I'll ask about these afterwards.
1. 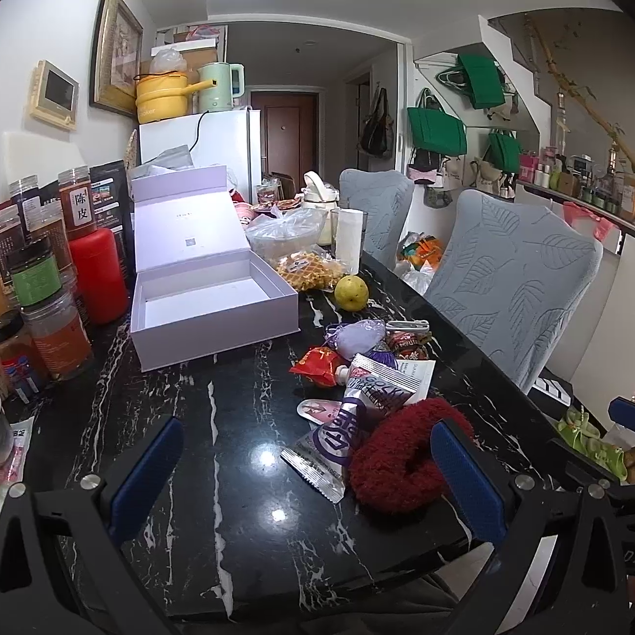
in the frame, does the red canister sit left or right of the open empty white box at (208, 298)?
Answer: left
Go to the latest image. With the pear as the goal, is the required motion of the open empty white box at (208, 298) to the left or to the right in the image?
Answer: right
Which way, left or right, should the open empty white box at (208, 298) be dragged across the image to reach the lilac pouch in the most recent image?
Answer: right
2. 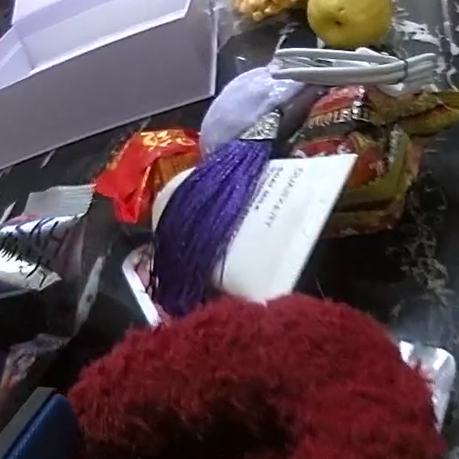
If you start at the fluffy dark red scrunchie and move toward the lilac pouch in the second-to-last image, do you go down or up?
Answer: up
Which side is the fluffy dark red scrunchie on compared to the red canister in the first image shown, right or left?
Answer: right
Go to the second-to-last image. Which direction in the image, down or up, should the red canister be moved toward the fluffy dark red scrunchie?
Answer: down
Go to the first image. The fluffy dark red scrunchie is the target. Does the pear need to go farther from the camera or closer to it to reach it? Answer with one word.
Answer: closer
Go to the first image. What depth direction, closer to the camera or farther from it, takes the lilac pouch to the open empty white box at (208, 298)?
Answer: farther
